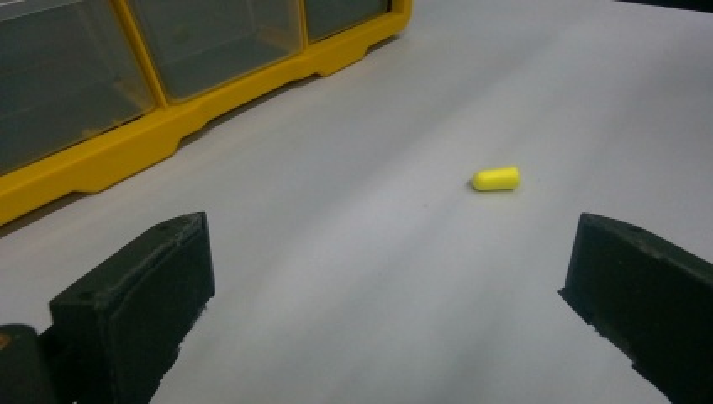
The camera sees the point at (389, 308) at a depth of 16.0 cm.
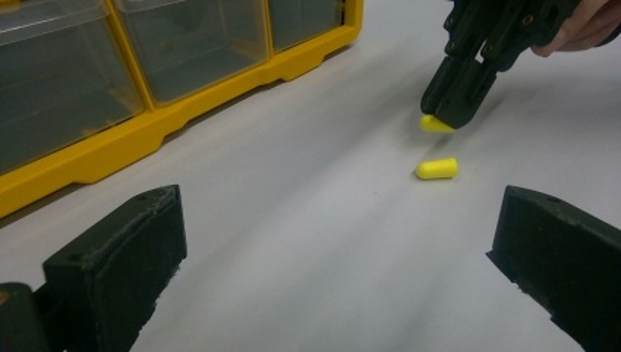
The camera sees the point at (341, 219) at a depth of 18.9 cm.
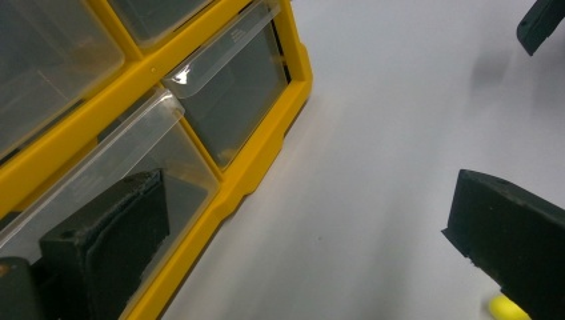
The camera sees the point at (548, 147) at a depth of 18.2 cm.
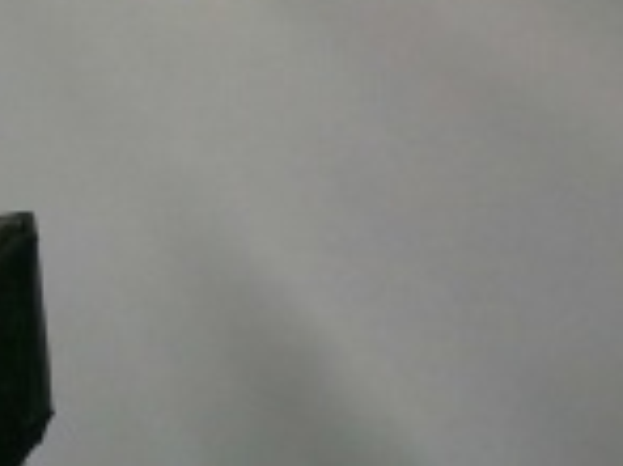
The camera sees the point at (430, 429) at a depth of 13.4 cm.
